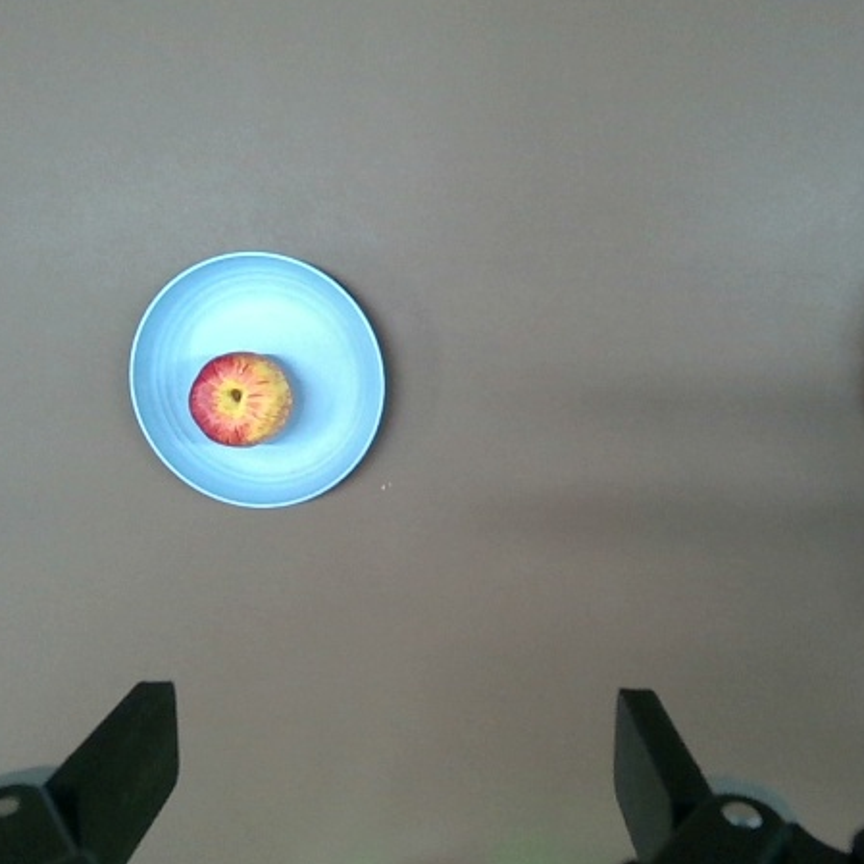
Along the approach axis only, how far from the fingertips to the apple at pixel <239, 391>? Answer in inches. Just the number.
15.0
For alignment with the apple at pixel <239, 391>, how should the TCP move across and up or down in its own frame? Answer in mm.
left by 138; up by 70
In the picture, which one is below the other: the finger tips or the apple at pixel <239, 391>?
the finger tips
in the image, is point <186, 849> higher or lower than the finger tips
lower
